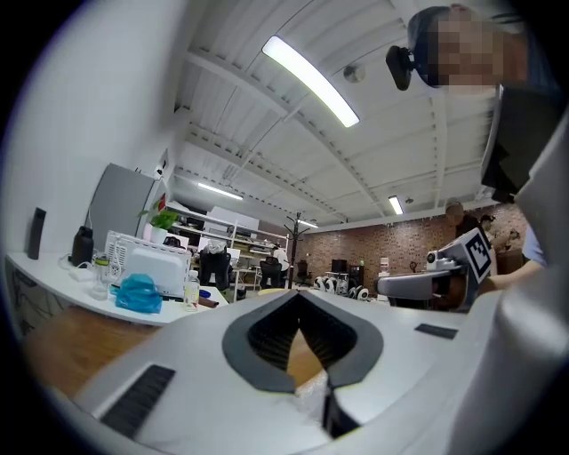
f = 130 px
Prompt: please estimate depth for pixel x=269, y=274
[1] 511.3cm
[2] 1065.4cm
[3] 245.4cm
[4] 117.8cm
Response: 3

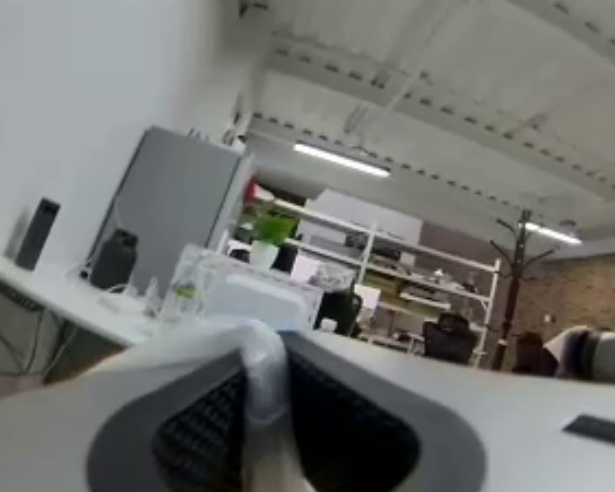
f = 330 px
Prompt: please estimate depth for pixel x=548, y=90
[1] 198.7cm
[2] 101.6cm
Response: 1

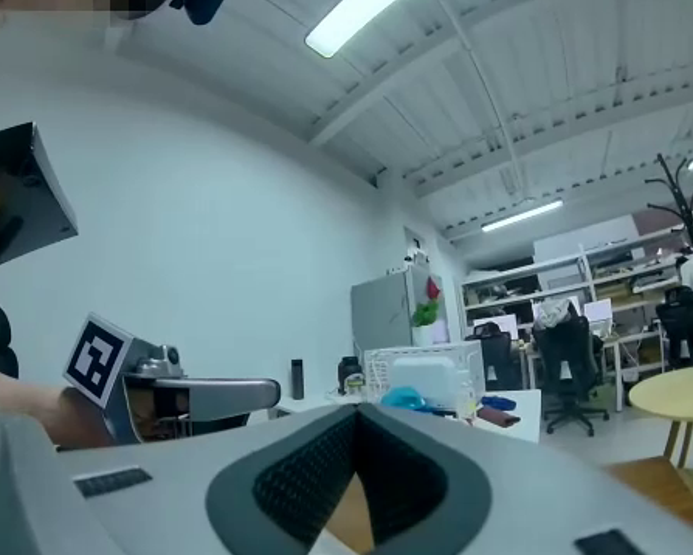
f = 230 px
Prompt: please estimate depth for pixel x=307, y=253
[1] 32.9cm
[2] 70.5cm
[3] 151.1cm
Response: 3

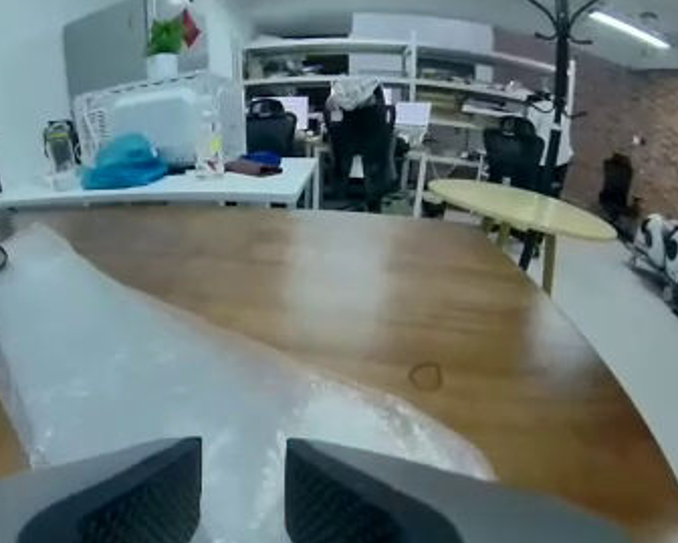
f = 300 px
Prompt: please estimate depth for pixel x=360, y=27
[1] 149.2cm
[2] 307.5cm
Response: 2

